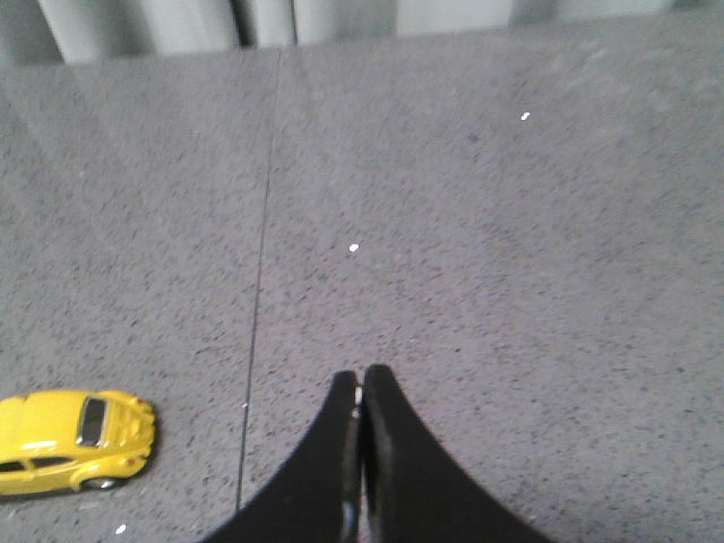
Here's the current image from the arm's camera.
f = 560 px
Measured from the fingertips, the yellow beetle is 20.8cm away.
